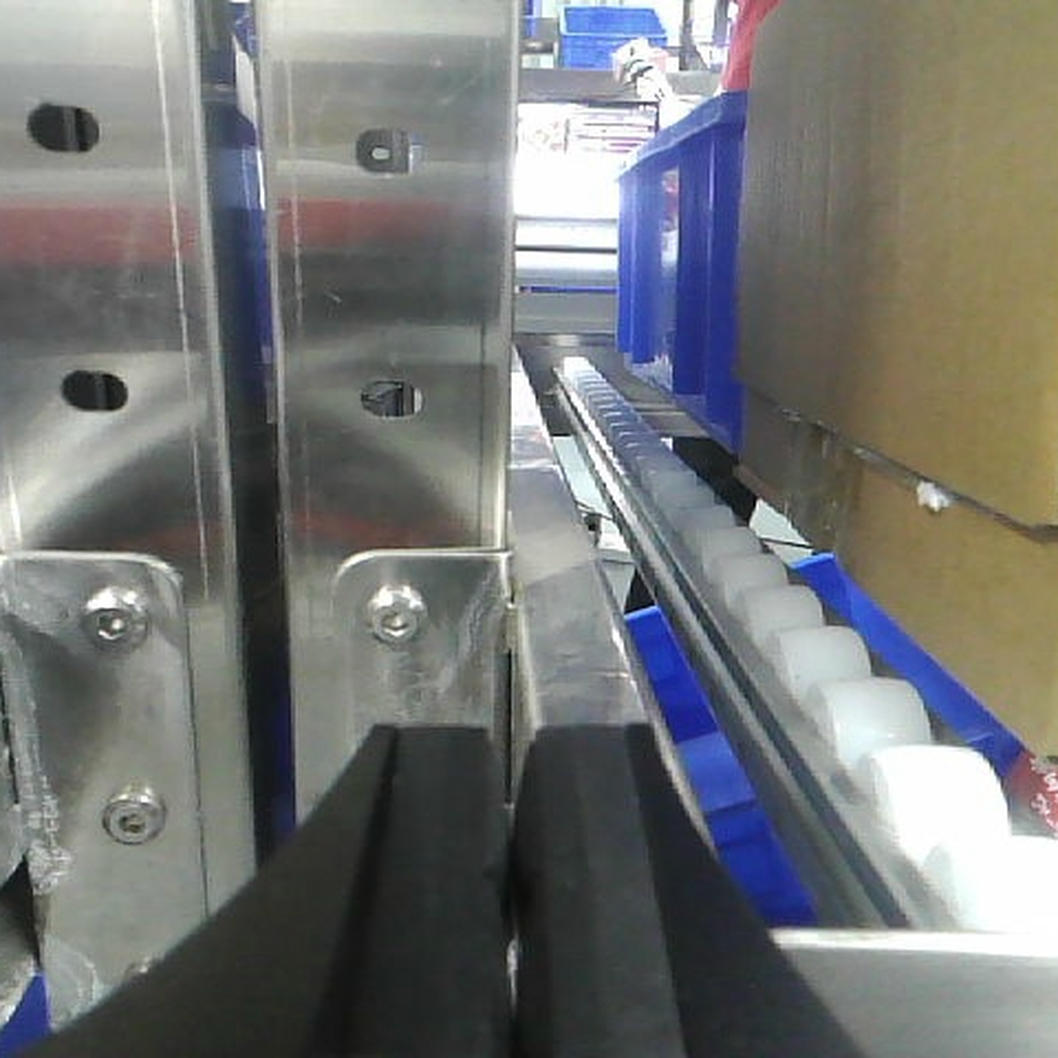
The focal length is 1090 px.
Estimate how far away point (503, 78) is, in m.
0.204
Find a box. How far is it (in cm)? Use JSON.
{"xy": [981, 298], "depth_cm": 26.1}
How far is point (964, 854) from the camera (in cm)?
24.6
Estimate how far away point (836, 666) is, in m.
0.335
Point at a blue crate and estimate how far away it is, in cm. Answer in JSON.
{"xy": [682, 186], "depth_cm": 63.1}
